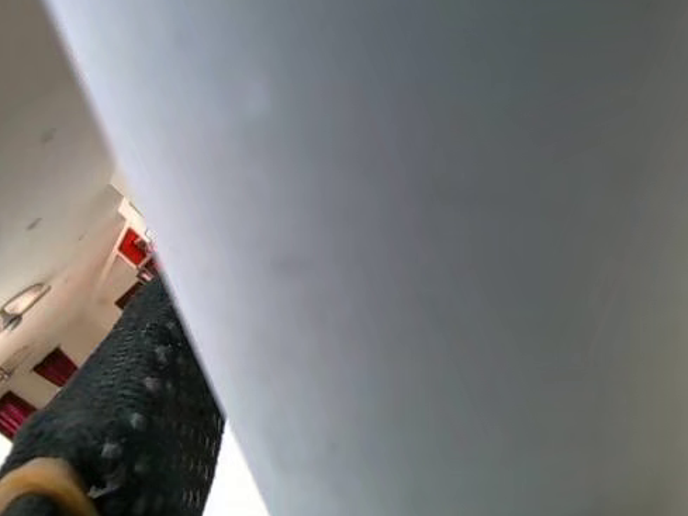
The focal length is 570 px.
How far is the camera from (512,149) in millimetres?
43

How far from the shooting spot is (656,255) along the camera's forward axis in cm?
4.8

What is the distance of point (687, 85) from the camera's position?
4.1 centimetres

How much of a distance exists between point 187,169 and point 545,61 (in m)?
0.032

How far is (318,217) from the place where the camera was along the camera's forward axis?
0.158ft

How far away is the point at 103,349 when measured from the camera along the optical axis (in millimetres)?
66

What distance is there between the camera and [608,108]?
41 millimetres

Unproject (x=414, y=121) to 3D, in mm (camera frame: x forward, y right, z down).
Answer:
(43, 5, -10)

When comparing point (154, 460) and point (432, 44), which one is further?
point (154, 460)

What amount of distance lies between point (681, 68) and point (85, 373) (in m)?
0.064

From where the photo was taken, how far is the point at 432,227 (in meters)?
0.046

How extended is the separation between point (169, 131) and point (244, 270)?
0.048 ft

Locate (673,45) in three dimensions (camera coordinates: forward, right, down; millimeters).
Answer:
(39, 24, -15)

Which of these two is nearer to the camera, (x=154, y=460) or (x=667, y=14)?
(x=667, y=14)

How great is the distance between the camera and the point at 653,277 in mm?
49

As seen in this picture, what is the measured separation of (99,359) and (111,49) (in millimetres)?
34

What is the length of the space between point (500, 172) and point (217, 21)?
0.081 ft

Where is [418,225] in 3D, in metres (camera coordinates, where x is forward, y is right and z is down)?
(0.046, 0.006, -0.003)

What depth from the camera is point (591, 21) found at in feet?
0.126
